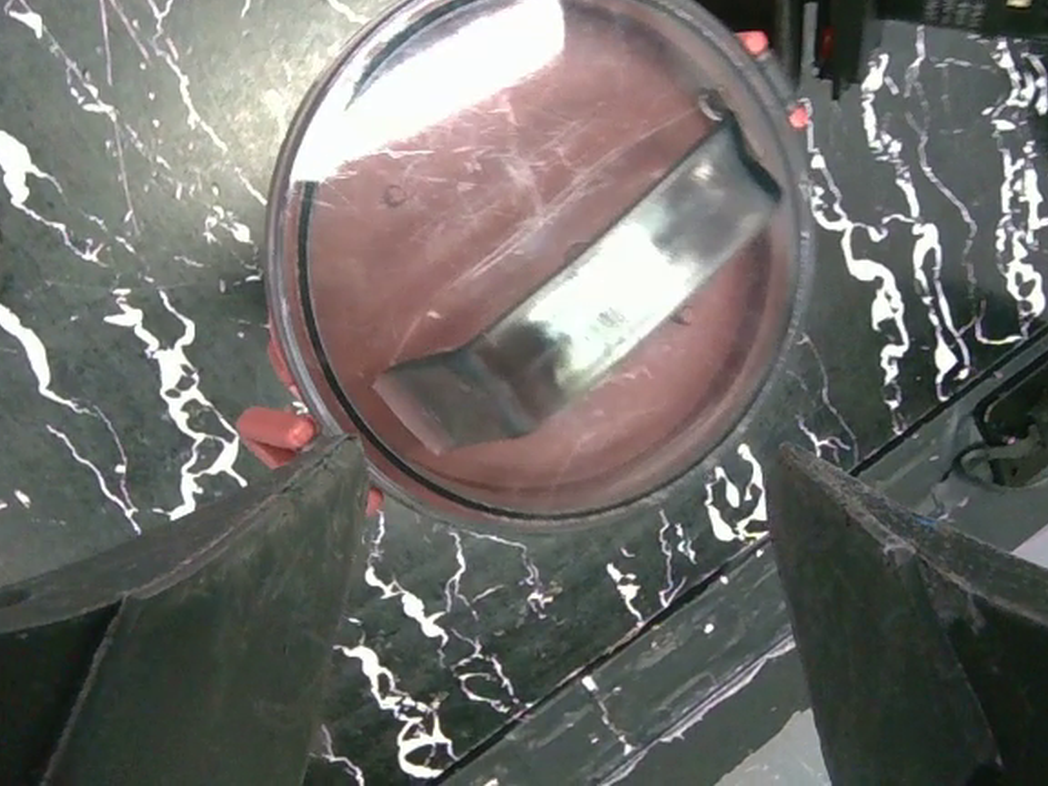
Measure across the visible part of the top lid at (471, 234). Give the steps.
Real size: about 13.7 cm
Endpoints: (272, 218), (805, 263)
Size in pixels = sqrt((805 - 272)^2 + (263 - 218)^2) = 535 px
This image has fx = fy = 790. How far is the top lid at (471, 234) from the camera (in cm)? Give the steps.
Distance from the camera = focal length * real size / size in pixels = 790 * 13.7 / 535 = 20.2 cm
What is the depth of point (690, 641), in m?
0.46
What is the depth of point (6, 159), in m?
0.30
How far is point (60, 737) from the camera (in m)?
0.06
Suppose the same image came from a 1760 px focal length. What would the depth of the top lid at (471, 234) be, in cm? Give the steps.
Distance from the camera = focal length * real size / size in pixels = 1760 * 13.7 / 535 = 45.1 cm
